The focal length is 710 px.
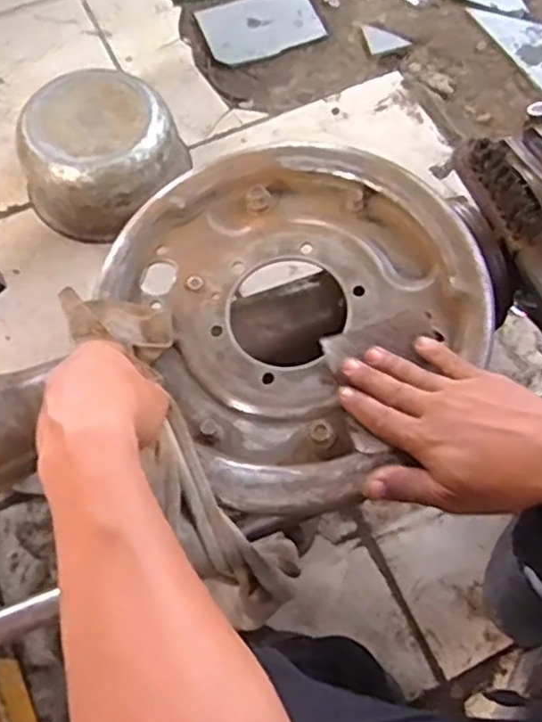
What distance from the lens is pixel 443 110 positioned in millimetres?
1060

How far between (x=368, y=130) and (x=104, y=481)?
0.829 m

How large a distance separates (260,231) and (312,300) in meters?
0.070

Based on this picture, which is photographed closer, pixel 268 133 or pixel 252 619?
pixel 252 619

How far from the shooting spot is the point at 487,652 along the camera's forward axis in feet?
2.495

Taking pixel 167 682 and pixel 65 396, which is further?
pixel 65 396

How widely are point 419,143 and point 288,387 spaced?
0.647 meters

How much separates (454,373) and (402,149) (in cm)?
63.9

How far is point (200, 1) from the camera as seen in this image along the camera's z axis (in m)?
1.182

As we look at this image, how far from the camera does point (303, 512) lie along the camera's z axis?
0.483 metres

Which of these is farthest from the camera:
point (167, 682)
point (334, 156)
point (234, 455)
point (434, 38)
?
point (434, 38)

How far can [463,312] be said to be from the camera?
20.63 inches

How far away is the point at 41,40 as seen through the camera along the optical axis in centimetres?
116.0

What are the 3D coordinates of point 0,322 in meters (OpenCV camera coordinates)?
(-0.356, -0.052, 0.956)

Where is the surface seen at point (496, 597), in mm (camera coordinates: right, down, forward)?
(237, 248, 733)

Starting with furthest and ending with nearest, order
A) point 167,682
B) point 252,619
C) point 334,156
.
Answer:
1. point 252,619
2. point 334,156
3. point 167,682

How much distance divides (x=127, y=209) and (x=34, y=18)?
1.556ft

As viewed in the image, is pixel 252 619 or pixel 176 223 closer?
pixel 176 223

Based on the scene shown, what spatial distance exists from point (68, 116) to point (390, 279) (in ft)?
1.954

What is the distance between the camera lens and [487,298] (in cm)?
51.6

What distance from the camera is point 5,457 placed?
553 mm

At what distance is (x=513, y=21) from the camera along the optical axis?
3.682ft

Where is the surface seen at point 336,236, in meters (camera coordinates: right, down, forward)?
(0.053, -0.100, 0.563)
